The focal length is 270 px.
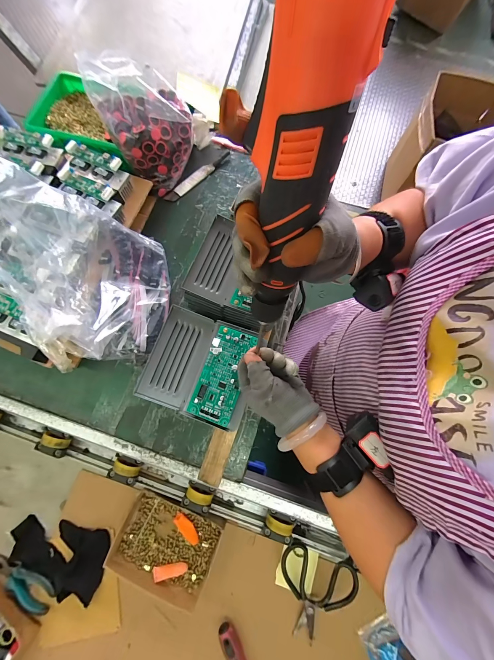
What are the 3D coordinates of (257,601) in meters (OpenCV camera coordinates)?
(0.019, 0.486, 0.479)

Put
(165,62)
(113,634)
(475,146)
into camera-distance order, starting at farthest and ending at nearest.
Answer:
(165,62) → (113,634) → (475,146)

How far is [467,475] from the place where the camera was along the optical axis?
0.575ft

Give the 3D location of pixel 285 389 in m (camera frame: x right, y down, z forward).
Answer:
(0.044, 0.069, 0.310)

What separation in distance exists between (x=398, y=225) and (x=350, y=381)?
199 mm

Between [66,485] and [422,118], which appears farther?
[422,118]

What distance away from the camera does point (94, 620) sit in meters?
0.467

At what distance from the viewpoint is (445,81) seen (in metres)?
1.126

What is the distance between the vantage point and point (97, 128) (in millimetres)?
585

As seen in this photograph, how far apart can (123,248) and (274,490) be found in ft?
1.632

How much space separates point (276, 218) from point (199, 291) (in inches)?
12.20

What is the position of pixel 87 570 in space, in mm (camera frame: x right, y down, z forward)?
(-282, 423, 472)

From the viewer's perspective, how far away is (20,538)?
1.648ft

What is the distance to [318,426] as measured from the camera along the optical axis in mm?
307

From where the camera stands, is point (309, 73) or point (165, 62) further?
point (165, 62)

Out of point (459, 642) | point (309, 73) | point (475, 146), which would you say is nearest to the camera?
point (309, 73)

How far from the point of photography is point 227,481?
0.458 meters

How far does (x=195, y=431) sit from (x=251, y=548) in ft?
0.831

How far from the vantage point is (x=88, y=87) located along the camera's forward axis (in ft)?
1.578

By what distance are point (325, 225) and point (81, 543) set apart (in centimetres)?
66.3

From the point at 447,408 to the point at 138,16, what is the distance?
4.560 feet

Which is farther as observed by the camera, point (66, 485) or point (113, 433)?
point (66, 485)

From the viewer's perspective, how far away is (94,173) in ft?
1.644
